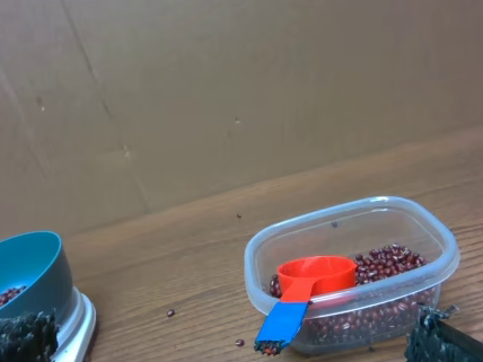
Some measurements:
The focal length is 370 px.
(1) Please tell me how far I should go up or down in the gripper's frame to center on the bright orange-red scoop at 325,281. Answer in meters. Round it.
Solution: The gripper should go 0.10 meters down.
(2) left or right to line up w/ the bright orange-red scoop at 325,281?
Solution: The answer is right.
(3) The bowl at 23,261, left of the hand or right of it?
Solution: My answer: left.
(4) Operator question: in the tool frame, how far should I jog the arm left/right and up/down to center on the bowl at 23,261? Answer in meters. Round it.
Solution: Shift 0.25 meters left and 0.17 meters down.
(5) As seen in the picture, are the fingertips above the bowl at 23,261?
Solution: No.
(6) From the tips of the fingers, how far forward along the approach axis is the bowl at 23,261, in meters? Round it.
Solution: Close to 0.29 meters.
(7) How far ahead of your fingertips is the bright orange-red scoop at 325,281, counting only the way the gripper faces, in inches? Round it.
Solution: The bright orange-red scoop at 325,281 is 6 inches ahead.
